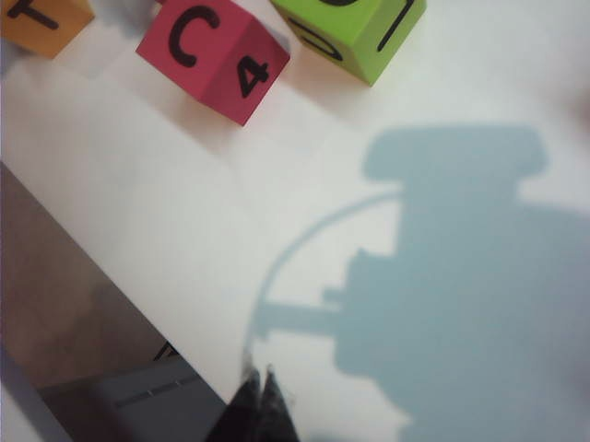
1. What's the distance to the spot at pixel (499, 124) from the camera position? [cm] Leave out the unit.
21.1
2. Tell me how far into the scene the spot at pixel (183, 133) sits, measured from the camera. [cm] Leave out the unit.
27.3
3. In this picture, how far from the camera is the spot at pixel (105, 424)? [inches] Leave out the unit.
19.4
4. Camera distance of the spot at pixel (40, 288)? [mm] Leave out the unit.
1347
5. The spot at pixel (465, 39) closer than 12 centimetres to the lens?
No
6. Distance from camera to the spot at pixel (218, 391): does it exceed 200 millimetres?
Yes
